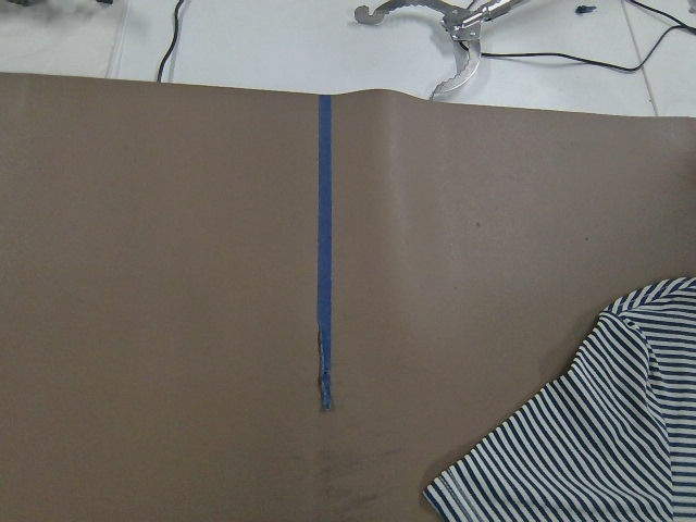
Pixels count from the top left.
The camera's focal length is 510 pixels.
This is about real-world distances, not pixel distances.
Judging from the image, how far is the spot at pixel <446, 493> from the spot at pixel <65, 388>? A rough figure will do. Answer in a sentence.
I'd say 0.25m.
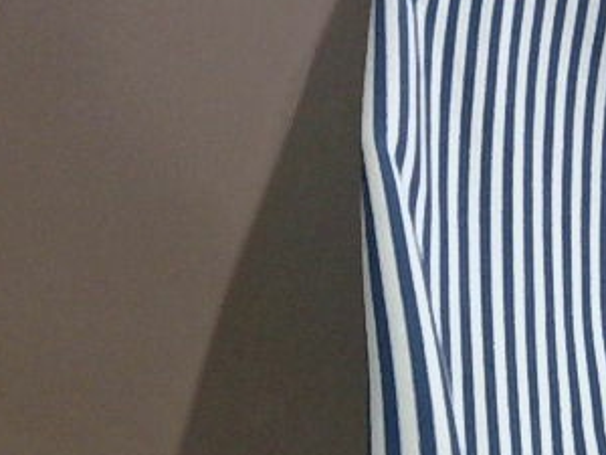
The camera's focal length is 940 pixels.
Judging from the image, how far is the spot at pixel <49, 342> from the spot at pixel <241, 379>? A rough figure will do. Answer in a sentence.
I'd say 0.05m.
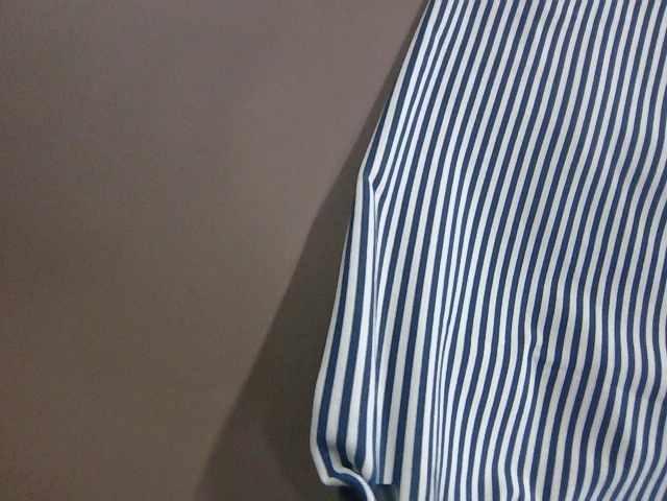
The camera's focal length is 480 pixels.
Judging from the image, how far is the spot at pixel <650, 24> from the spot at pixel <386, 478>? A rough figure will do. Answer in a sentence.
I'd say 0.26m.
